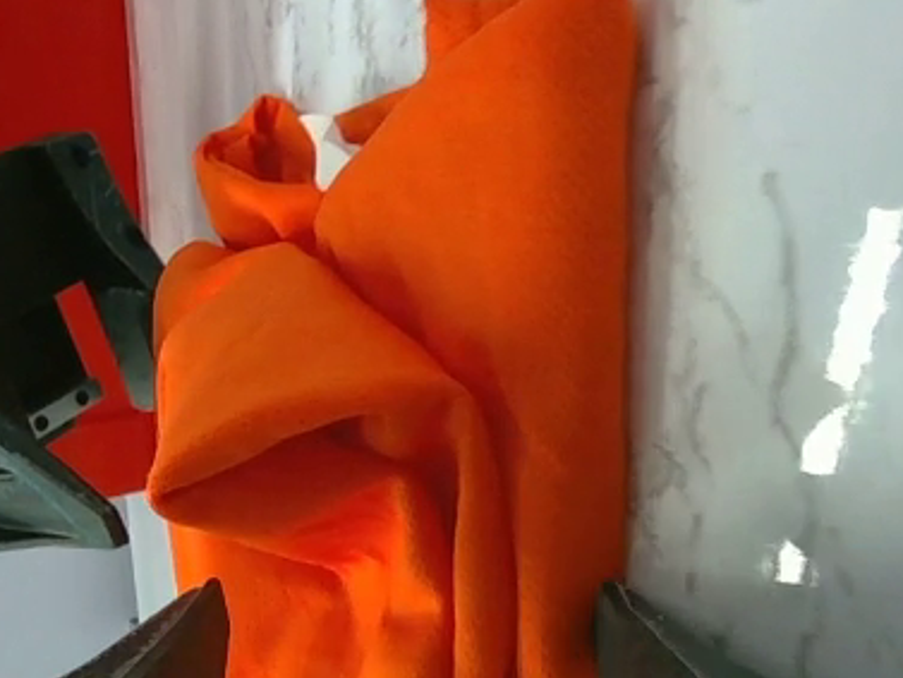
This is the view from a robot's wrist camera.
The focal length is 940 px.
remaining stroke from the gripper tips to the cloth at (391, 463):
23 mm
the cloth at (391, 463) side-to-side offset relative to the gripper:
3 mm left
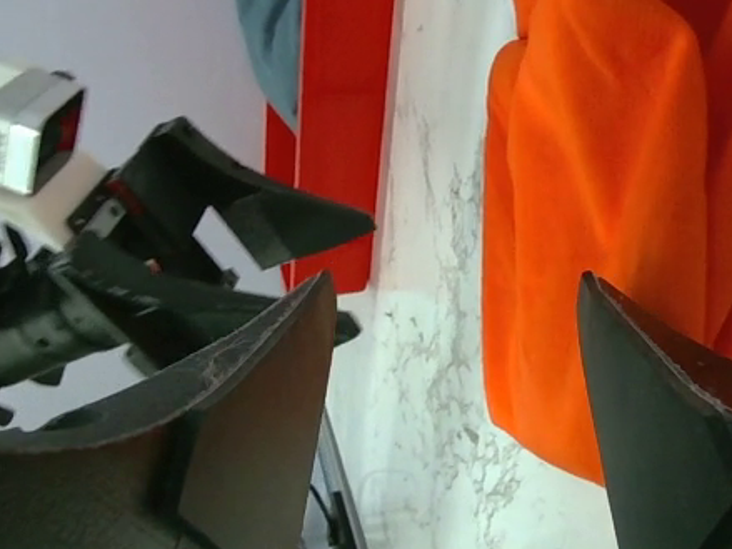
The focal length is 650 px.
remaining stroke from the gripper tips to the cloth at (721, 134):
24 mm
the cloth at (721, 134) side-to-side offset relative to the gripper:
59 mm right
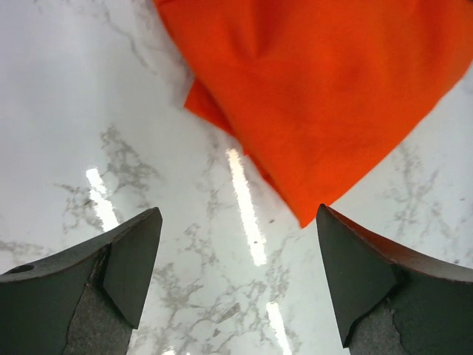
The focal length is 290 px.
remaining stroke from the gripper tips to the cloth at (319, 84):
95 mm
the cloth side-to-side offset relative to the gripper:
56 mm right
